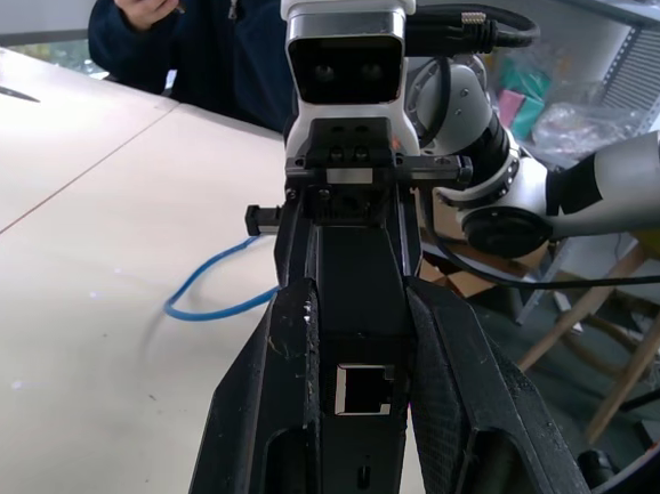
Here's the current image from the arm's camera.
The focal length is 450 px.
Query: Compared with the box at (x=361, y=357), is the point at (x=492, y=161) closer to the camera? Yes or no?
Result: No.
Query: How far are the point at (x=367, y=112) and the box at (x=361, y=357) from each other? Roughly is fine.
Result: About 12 cm.
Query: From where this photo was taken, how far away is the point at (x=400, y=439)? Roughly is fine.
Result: About 9 cm.
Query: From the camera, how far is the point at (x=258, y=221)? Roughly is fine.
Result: About 22 cm.
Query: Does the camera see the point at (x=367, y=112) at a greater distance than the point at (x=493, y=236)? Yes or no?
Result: No.
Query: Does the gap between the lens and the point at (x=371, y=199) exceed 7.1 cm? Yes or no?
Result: Yes.
